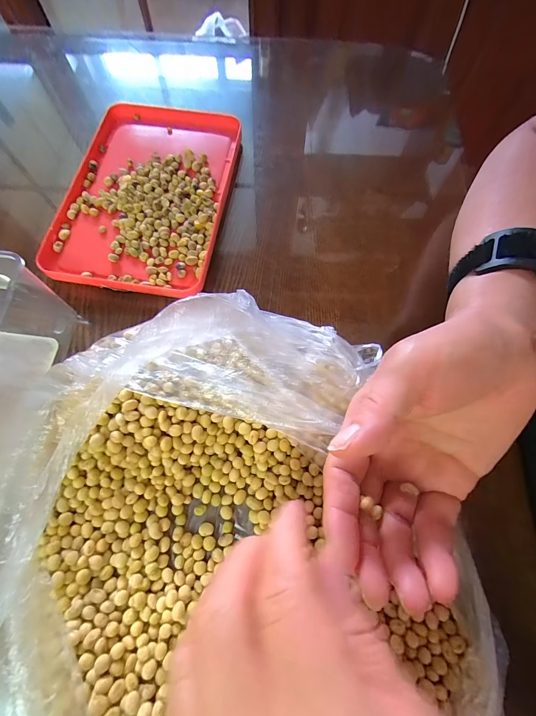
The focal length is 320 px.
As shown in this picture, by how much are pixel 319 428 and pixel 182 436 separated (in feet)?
0.28

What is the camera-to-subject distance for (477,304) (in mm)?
173

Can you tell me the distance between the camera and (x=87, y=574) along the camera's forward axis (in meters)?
0.19

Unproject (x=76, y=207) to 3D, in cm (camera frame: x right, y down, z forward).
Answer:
(-17.0, -13.3, 28.1)

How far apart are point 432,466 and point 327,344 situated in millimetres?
89

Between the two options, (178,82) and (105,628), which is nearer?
(105,628)

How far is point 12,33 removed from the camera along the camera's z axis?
83.2 centimetres

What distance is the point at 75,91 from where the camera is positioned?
956 mm

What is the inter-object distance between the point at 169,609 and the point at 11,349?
0.20m

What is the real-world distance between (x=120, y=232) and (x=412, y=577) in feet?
1.00

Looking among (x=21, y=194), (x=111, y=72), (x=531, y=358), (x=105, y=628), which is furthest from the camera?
(x=21, y=194)

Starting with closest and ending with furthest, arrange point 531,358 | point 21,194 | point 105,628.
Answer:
point 531,358
point 105,628
point 21,194

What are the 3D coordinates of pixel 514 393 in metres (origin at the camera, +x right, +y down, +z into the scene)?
(0.124, 0.018, 0.159)

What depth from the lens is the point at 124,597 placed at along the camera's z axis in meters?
0.18

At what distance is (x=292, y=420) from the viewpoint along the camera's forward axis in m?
0.19

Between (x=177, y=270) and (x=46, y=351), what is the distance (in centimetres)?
11.7

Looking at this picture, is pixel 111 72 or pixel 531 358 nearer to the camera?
pixel 531 358

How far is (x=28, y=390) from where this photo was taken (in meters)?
0.23

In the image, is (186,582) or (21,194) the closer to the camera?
(186,582)

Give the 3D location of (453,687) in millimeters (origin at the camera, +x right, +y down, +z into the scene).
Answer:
(94, 167, 161)

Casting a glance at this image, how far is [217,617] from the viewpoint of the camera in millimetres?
99

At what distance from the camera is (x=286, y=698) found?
0.266 feet

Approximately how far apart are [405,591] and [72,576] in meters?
0.19
